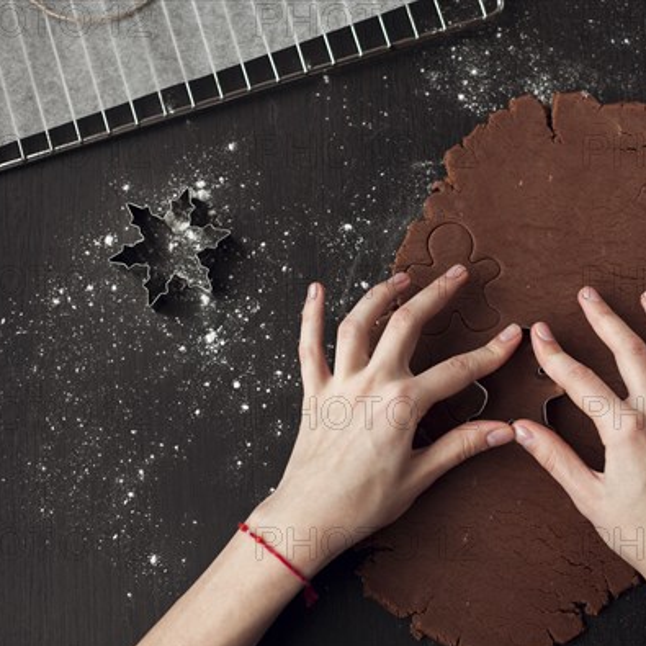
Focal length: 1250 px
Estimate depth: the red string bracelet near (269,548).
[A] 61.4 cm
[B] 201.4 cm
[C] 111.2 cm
A
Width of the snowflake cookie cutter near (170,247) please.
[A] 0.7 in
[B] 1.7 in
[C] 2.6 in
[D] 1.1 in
C
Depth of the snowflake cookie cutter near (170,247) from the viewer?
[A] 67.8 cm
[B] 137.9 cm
A
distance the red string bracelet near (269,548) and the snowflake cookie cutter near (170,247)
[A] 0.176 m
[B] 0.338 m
A
